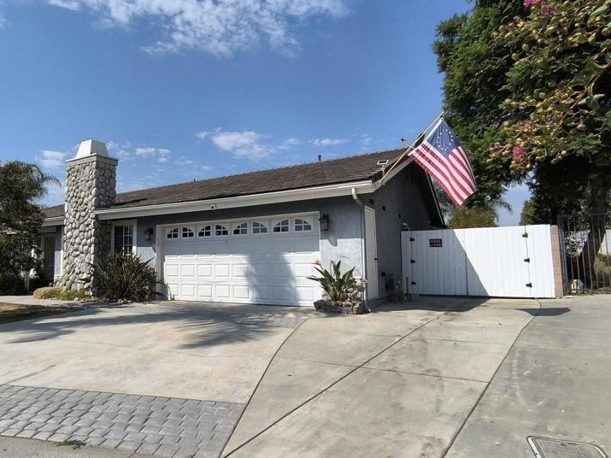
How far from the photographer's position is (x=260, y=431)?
12.2 ft

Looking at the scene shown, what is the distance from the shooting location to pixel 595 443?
3639mm

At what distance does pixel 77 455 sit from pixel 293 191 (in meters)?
7.87

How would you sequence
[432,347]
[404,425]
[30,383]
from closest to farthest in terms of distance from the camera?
[404,425] < [30,383] < [432,347]

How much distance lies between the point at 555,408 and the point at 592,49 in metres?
11.3

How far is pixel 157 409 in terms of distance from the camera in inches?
160

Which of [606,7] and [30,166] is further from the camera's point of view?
[30,166]

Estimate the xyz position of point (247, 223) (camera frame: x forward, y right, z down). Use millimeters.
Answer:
(11767, -1670, -154)

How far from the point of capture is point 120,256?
1259 cm

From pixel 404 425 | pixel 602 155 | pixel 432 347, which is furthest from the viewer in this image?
pixel 602 155

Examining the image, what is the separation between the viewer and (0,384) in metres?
4.64

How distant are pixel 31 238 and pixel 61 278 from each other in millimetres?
4767

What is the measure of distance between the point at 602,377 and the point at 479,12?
579 inches

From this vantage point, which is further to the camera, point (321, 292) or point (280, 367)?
point (321, 292)

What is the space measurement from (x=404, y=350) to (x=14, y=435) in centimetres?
484

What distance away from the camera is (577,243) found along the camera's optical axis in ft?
42.8

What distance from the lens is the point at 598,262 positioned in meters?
12.7

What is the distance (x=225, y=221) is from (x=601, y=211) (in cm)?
1264

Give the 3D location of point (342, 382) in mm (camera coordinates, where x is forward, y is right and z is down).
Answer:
(4931, 394, 1752)

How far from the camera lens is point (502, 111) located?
15.6 m

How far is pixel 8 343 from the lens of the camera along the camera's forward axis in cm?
668

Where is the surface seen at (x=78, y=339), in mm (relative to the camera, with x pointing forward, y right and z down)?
(6938, -3950, 1922)

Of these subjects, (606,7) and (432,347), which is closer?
(606,7)
